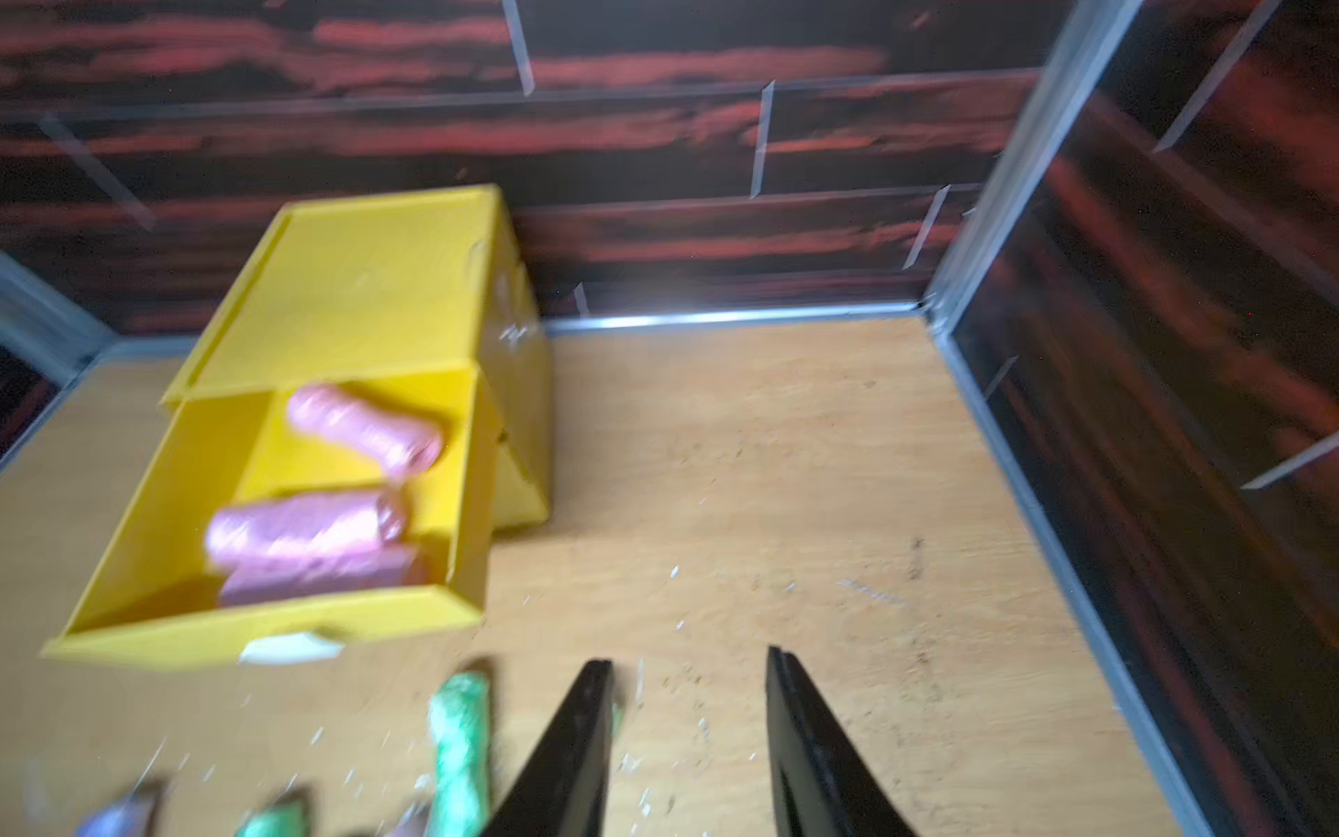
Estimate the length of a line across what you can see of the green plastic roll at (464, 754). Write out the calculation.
Physical span ≈ 3.5 cm
Edges: (437, 754), (488, 755)
Span in pixels = sqrt((488 - 437)^2 + (755 - 754)^2) = 51 px
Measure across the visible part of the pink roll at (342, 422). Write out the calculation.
Physical span ≈ 10.4 cm
Edges: (288, 402), (437, 459)
Span in pixels = sqrt((437 - 288)^2 + (459 - 402)^2) = 160 px
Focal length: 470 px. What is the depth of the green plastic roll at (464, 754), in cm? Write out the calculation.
Depth = focal length * physical span / span in pixels = 470 * 3.5 / 51 = 32.3 cm
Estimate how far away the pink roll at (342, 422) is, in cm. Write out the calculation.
Depth = focal length * physical span / span in pixels = 470 * 10.4 / 160 = 30.6 cm
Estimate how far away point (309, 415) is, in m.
0.316
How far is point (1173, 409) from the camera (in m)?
0.375
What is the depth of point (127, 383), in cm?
59.7
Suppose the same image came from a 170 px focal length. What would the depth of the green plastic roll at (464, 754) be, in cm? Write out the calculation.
Depth = focal length * physical span / span in pixels = 170 * 3.5 / 51 = 11.7 cm
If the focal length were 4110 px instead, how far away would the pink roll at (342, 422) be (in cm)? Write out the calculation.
Depth = focal length * physical span / span in pixels = 4110 * 10.4 / 160 = 267.1 cm
